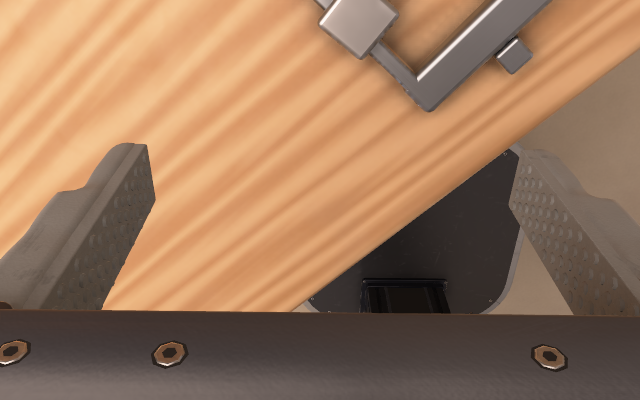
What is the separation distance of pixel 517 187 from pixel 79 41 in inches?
12.65

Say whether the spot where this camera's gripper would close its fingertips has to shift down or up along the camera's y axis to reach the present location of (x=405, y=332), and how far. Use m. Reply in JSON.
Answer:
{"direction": "down", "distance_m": 0.026}

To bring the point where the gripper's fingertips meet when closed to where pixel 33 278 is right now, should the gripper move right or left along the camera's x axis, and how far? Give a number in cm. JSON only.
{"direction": "left", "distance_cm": 5.9}

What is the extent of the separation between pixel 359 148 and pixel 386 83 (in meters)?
0.054

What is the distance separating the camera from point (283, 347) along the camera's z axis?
7.2 centimetres

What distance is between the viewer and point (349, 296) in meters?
1.167

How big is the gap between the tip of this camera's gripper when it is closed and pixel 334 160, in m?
0.251

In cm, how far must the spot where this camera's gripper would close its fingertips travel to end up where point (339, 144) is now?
24.6

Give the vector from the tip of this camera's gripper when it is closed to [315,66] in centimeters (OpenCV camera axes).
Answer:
(-0.7, -8.7, 21.2)

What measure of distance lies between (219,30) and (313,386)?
1.097ft

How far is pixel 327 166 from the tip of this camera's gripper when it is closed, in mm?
253

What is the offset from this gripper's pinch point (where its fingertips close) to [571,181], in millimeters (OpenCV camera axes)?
(63, 3, -22)

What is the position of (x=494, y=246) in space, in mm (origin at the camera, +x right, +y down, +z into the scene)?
(362, 97, 1104)

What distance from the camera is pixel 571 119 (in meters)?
1.233

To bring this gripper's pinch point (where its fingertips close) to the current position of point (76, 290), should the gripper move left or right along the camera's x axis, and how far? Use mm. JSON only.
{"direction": "left", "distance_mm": 55}

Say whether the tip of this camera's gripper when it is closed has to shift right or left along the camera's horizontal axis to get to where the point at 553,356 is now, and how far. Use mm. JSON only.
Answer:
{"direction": "right", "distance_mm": 27}

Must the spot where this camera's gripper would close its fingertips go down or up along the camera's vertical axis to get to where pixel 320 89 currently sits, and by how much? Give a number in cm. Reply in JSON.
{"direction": "up", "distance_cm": 7.2}

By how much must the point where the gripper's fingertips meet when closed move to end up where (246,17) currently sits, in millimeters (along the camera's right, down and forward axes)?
(-54, -115, 195)

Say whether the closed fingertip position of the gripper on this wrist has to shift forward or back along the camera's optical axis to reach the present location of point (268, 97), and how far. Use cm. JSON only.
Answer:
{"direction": "forward", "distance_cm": 22.3}

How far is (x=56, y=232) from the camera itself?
0.116 m
